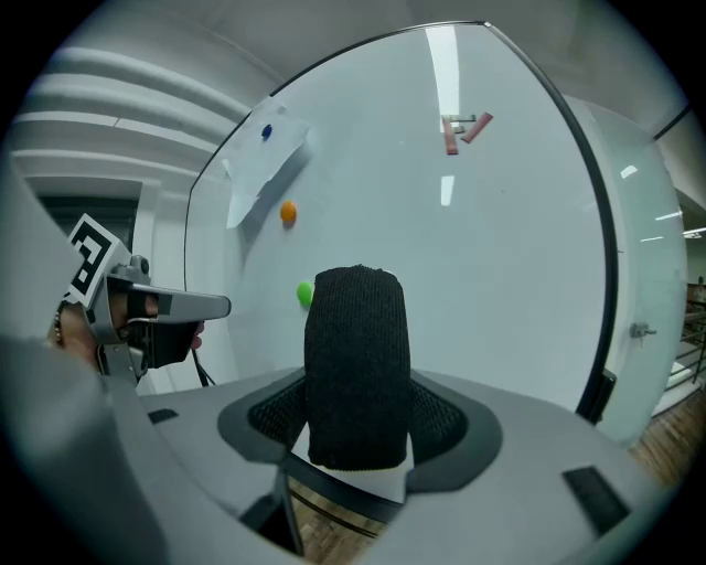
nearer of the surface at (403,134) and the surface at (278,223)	surface at (403,134)
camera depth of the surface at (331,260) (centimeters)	19.0
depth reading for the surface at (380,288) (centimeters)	9.5
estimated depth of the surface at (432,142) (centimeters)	12.9
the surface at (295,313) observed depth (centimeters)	22.4
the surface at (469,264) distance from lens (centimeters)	12.7
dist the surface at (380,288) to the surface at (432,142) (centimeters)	16.3
